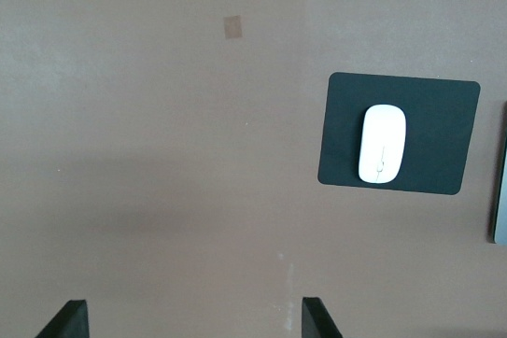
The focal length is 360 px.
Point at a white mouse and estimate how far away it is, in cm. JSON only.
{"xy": [383, 132], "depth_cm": 49.6}
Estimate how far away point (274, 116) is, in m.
0.526
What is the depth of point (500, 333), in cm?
55.7
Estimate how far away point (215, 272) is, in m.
0.579
